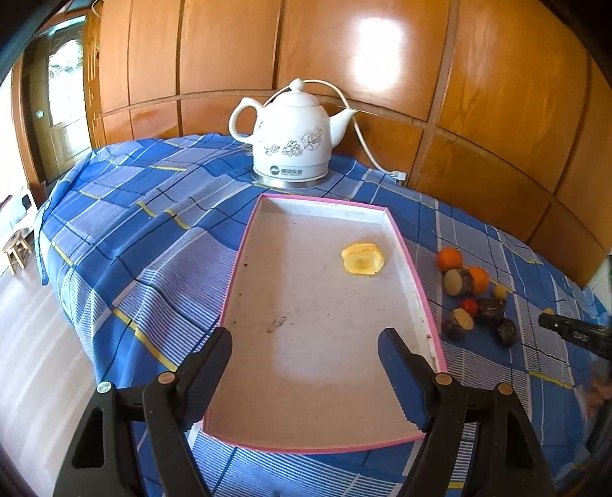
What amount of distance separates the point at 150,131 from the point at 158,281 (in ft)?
2.945

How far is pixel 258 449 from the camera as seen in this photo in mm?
113

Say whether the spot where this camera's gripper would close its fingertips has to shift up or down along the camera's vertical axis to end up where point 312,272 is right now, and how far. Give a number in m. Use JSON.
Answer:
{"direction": "up", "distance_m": 0.029}

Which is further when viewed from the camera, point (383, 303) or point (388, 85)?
point (388, 85)

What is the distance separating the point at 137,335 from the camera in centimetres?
17.0

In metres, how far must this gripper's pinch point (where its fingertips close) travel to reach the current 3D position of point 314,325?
0.090

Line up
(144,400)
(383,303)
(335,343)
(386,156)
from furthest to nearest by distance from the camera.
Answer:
1. (386,156)
2. (383,303)
3. (335,343)
4. (144,400)

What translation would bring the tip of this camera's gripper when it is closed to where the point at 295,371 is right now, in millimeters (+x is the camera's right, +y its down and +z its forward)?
(-7, 53, 53)

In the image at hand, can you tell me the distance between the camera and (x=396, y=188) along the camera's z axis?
1.545 ft

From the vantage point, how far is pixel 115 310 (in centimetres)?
19.7

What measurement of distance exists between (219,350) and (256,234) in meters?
0.219

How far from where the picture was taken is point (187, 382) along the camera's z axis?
6.5cm

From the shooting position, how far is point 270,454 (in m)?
0.138

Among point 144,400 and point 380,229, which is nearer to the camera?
point 144,400

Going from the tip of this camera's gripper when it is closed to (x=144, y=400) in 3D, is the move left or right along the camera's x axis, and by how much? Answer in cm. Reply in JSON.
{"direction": "left", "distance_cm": 5.1}

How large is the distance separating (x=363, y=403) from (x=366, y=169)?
1.652ft

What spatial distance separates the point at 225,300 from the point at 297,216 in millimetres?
190

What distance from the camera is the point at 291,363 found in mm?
189

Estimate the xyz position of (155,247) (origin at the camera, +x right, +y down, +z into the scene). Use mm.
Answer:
(-196, -26, 265)

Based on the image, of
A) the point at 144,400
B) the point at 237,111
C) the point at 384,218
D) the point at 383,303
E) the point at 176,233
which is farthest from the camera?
the point at 237,111

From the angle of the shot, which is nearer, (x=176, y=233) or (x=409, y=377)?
(x=409, y=377)

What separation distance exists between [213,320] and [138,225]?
0.224m

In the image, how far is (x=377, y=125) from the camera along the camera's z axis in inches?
17.70

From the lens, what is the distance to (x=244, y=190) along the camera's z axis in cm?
38.8

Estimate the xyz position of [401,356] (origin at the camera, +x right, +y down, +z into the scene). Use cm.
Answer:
(3.7, 3.4, 8.1)

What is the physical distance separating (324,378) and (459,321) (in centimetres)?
15.9

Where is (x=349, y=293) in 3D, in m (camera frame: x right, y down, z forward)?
(0.048, 0.028, 0.249)
